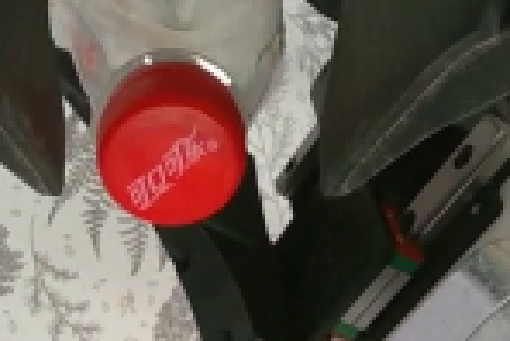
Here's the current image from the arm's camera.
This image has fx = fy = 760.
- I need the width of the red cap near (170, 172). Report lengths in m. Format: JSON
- {"result_m": 0.028}
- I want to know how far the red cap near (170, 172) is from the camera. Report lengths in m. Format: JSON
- {"result_m": 0.148}
